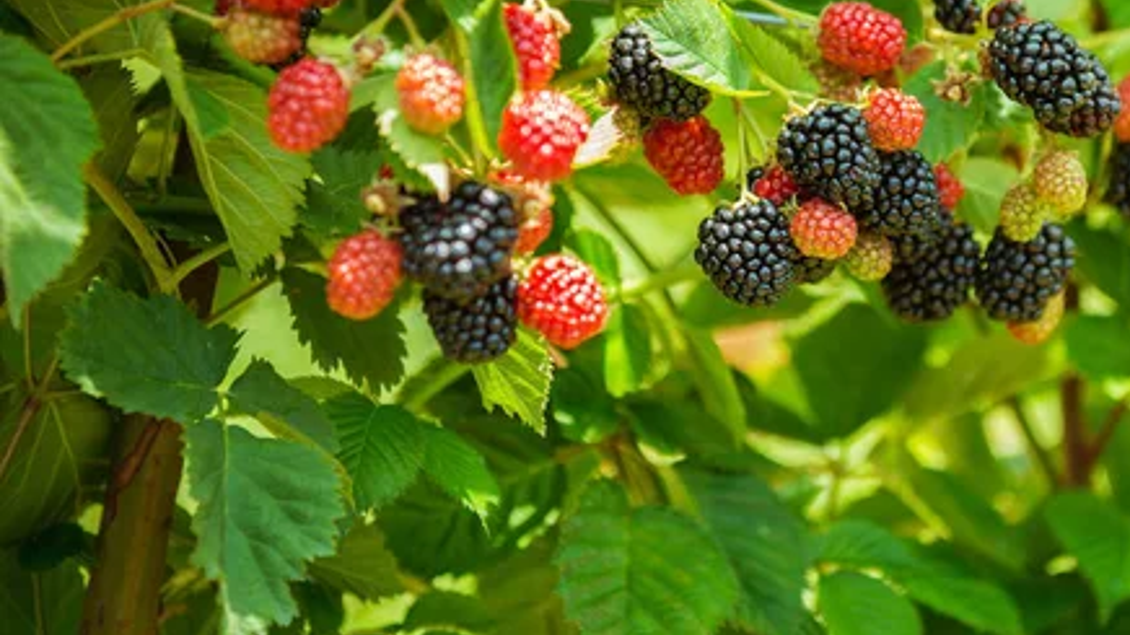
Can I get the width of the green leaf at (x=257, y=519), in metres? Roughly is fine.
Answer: 0.04
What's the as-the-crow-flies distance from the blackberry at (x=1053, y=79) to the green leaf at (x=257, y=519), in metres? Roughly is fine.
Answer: 0.18
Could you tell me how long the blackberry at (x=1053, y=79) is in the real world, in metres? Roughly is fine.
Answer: 0.03
